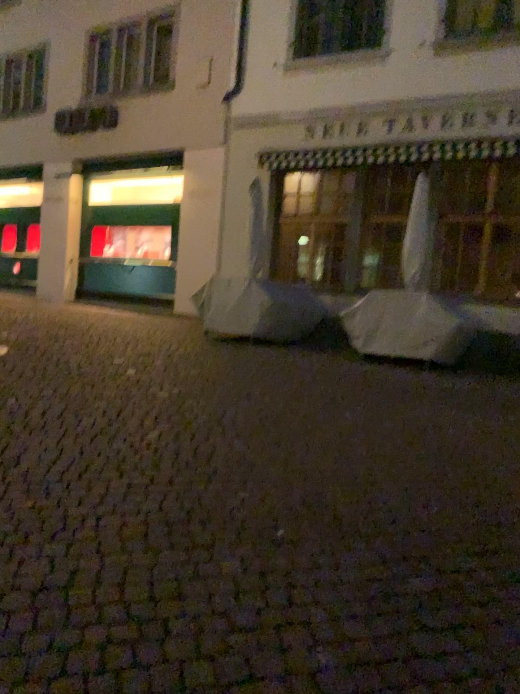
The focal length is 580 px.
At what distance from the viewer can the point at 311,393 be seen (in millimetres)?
4625

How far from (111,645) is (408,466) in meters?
2.23

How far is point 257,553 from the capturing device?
252 centimetres

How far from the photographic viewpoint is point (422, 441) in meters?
3.91

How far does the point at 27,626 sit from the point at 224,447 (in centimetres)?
181

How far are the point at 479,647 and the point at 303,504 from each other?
122cm

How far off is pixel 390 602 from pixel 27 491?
1.83 m

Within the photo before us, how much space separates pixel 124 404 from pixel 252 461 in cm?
139

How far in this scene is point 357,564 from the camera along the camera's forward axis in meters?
2.49

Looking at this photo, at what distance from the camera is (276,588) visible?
2.26 m

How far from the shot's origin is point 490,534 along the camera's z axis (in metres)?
2.77

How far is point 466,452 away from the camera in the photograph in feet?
12.5

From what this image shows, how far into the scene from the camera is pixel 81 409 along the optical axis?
4289 millimetres

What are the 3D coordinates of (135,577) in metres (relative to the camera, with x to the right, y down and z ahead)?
(-0.48, 0.93, 2.25)

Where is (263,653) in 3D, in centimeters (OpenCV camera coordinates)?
(1, 101, 185)

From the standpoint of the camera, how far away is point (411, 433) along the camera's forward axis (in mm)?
4016

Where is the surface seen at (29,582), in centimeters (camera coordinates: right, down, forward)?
(-85, 90, 214)
